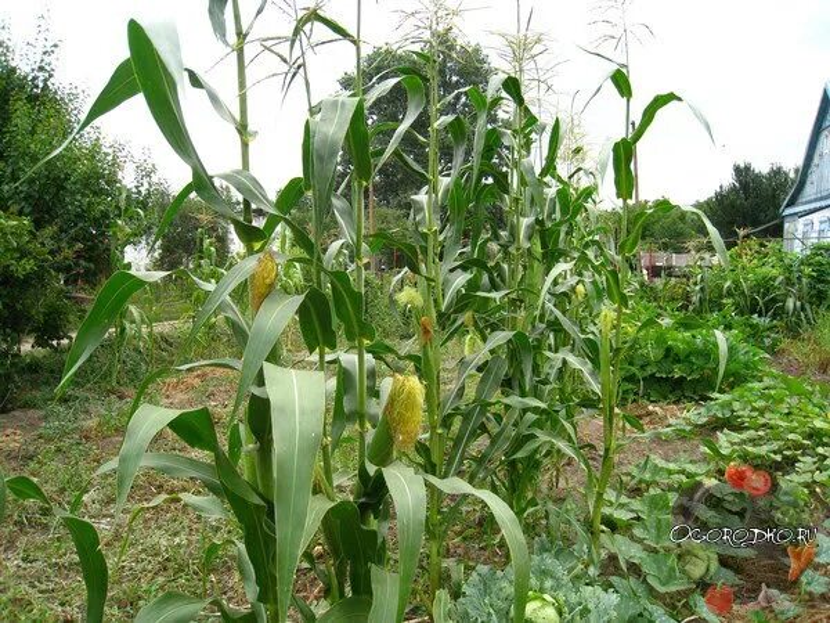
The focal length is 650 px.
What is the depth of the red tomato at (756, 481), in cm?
211.9
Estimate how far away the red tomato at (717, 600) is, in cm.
175.0
